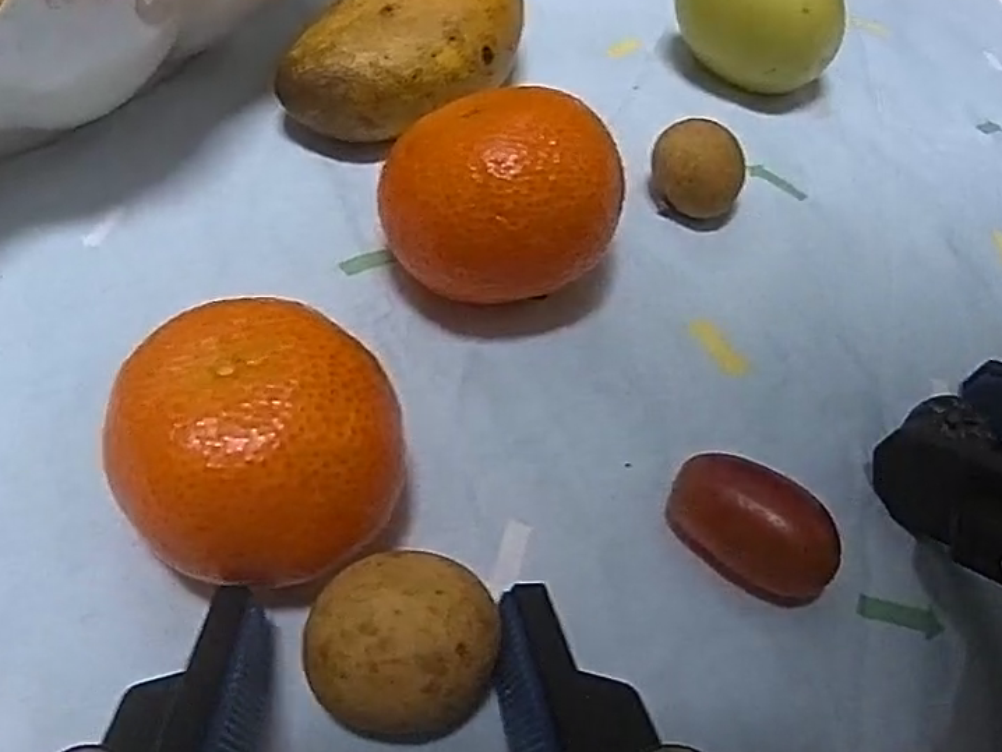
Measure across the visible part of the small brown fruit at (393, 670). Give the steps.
Physical size ≈ 2.7 cm
Opposite edges: (378, 742), (421, 550)
Apparent size = √((421 - 378)² + (742 - 550)²) = 197 px
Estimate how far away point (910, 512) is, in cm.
12.8
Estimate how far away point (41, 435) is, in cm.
15.3
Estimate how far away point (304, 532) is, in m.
0.116
